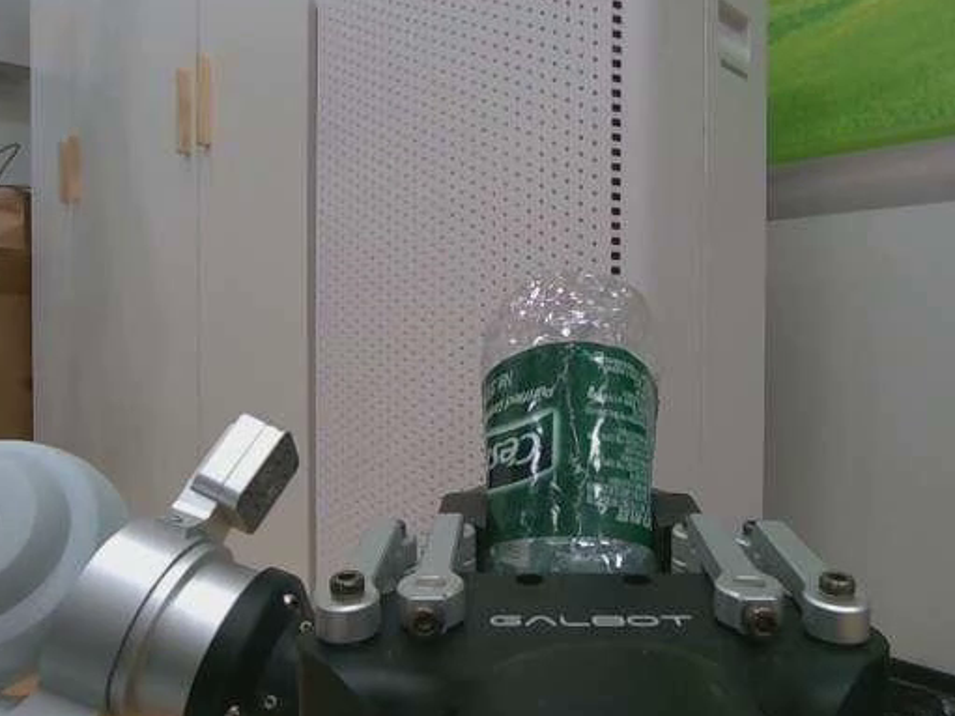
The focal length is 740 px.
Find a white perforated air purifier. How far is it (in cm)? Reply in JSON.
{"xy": [544, 55], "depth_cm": 73.7}
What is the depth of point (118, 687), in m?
0.250
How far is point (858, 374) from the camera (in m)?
1.040
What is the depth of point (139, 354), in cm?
157.4
